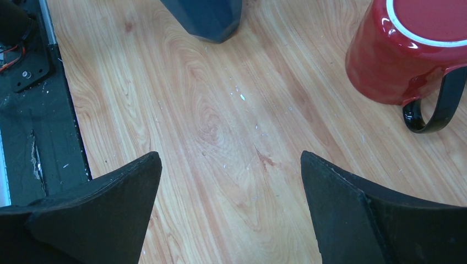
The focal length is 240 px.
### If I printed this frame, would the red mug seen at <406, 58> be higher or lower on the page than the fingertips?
Higher.

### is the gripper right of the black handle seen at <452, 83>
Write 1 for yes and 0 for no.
0

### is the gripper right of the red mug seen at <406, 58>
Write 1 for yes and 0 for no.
0

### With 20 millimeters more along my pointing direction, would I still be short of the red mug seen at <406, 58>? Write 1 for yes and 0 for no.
1

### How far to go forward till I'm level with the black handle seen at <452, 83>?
Roughly 4.3 centimeters.

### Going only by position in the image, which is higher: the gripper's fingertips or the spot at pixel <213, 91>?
The spot at pixel <213, 91>.

